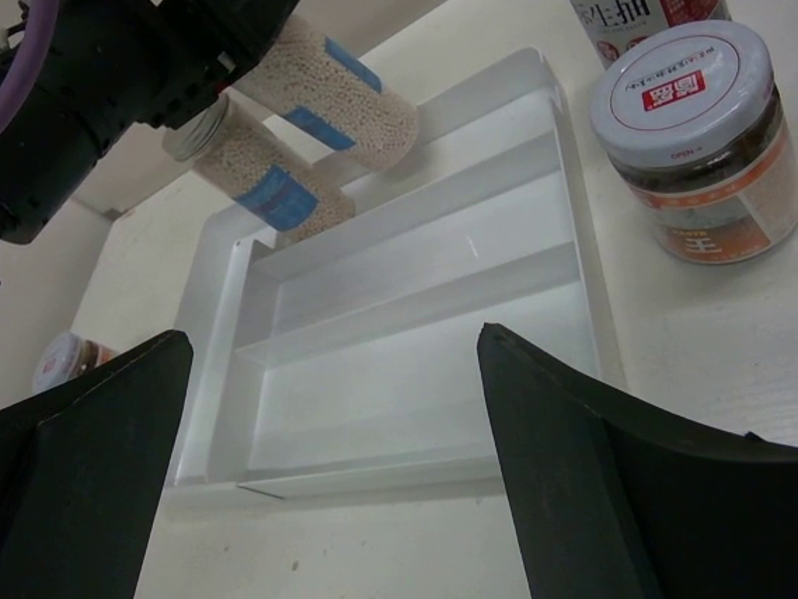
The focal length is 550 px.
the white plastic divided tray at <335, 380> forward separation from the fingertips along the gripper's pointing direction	4 inches
